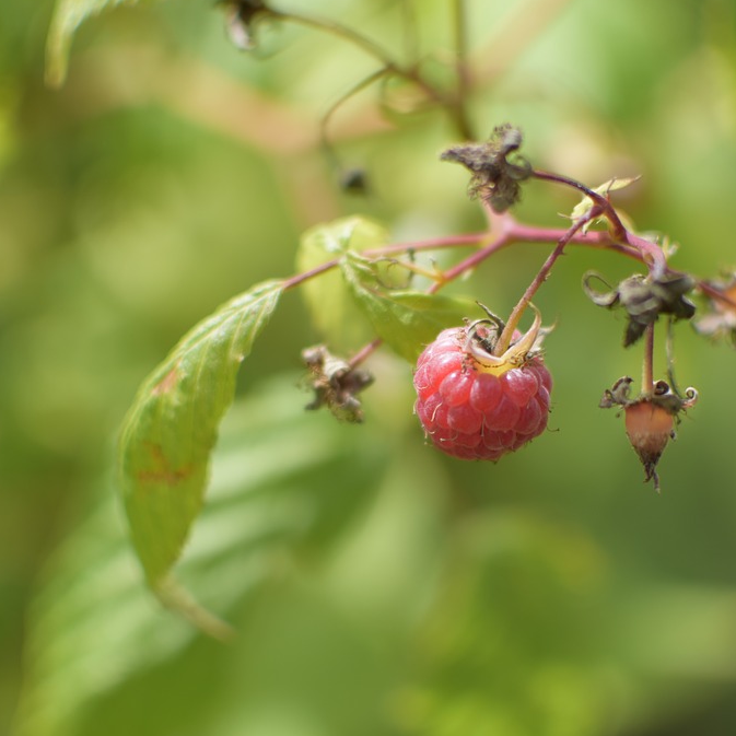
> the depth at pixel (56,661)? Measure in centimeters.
27.9cm.
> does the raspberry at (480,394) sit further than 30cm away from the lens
No.
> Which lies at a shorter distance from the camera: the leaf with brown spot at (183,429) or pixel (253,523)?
The leaf with brown spot at (183,429).
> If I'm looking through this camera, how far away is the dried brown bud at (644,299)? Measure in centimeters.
19.8cm.
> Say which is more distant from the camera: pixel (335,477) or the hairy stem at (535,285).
Pixel (335,477).
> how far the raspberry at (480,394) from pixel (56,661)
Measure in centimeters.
10.4cm.
